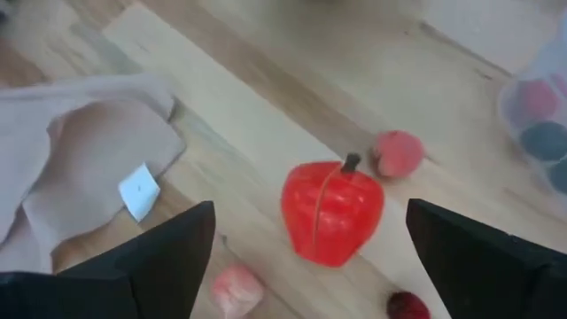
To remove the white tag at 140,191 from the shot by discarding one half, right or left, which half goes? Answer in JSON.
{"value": "left"}
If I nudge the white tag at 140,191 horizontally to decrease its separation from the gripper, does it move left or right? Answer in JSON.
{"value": "right"}
